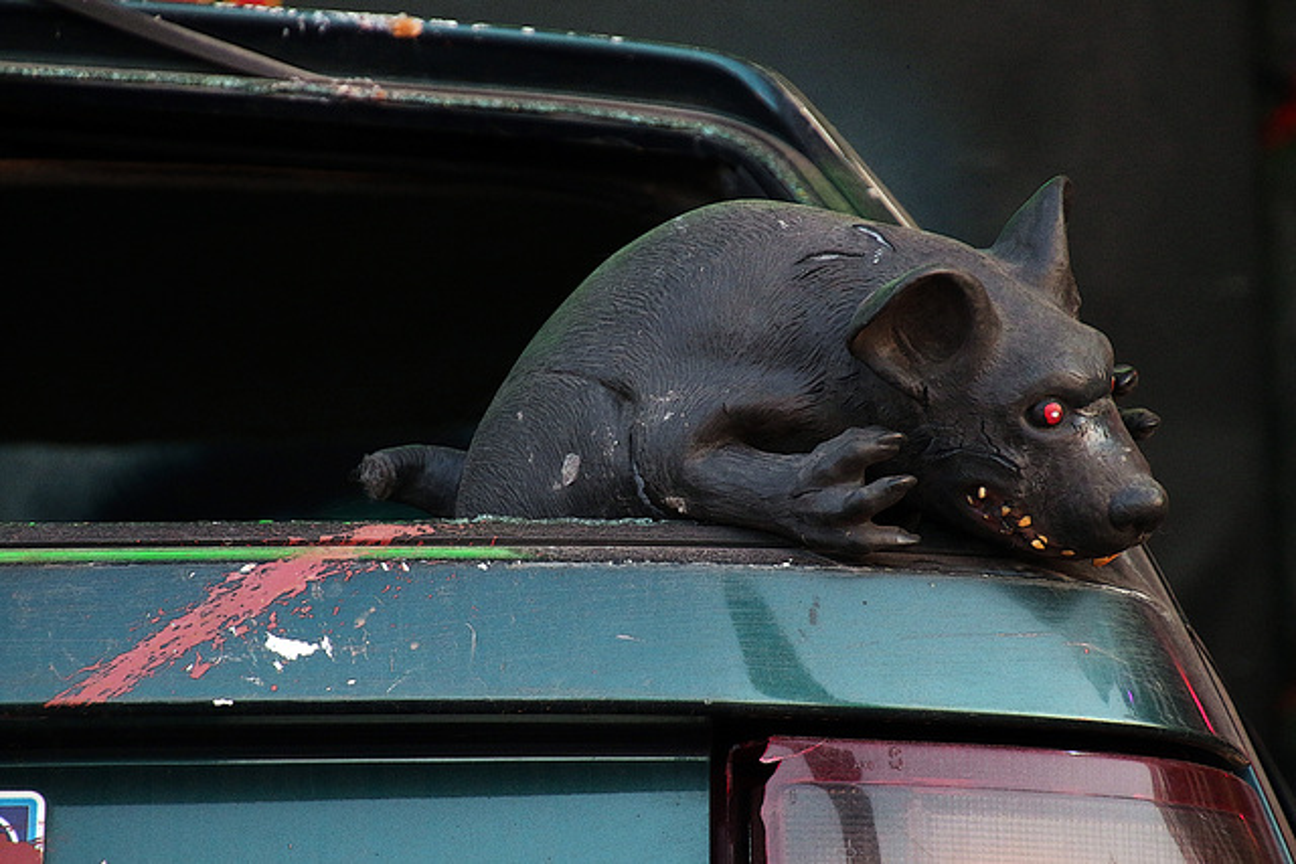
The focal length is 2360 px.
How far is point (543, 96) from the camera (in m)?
1.87
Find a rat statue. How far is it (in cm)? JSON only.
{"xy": [815, 391], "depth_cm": 139.7}
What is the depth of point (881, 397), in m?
1.38
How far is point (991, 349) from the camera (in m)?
1.35
